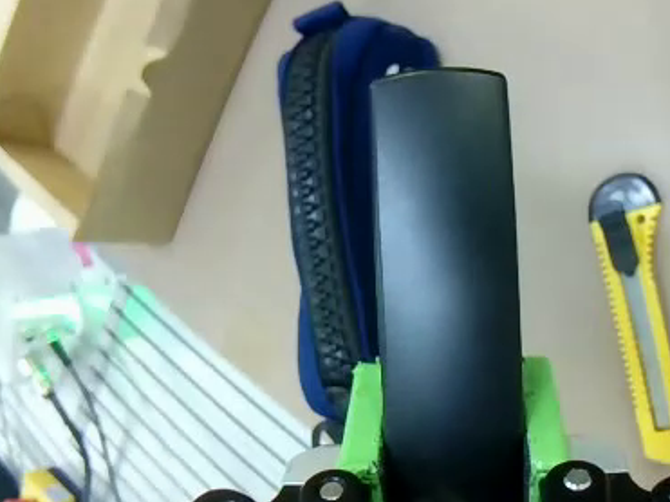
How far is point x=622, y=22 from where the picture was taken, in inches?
Looks like 12.2 in.
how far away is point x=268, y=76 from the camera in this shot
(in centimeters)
Point x=268, y=76 sits about 41.1 cm away.
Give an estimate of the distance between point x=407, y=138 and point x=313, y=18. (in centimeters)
Just about 22.9 cm.
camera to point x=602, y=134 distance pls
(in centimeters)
Maybe 31.5 cm.
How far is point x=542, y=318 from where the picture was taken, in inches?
I'd estimate 12.9 in.
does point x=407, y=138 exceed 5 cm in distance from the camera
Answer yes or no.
Yes
